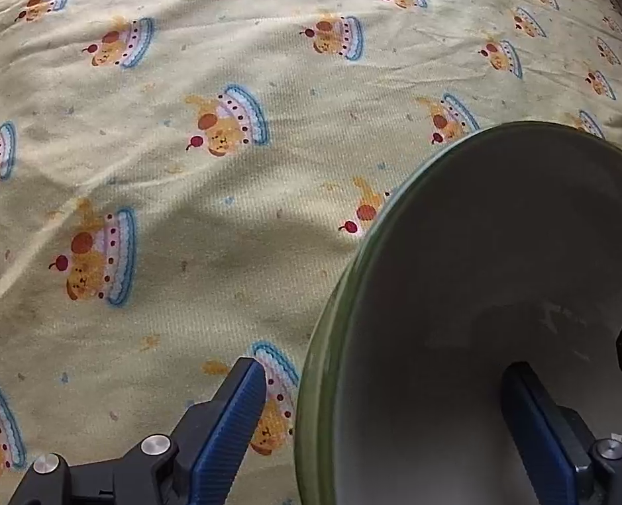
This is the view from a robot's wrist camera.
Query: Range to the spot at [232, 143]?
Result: about 167 millimetres
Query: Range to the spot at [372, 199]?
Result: about 174 millimetres
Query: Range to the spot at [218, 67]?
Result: about 181 millimetres
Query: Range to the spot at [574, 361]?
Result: about 107 millimetres
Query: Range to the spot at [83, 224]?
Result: about 143 millimetres
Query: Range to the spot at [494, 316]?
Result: about 107 millimetres
